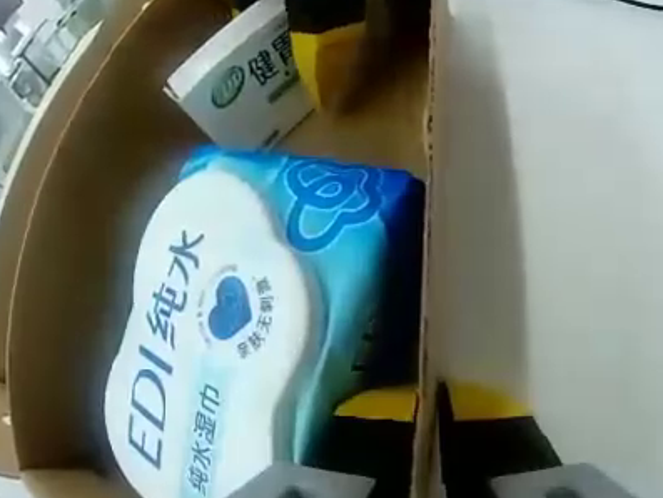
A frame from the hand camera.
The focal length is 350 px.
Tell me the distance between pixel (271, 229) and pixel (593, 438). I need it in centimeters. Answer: Around 13.2 centimeters.
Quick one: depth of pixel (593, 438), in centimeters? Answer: Around 8.9 centimeters.
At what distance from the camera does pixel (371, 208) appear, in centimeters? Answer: Around 9.4 centimeters.
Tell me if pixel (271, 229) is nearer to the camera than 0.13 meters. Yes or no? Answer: Yes.
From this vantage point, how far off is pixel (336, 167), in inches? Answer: Around 4.2 inches.
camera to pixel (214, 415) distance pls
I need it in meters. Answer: Around 0.081 meters.
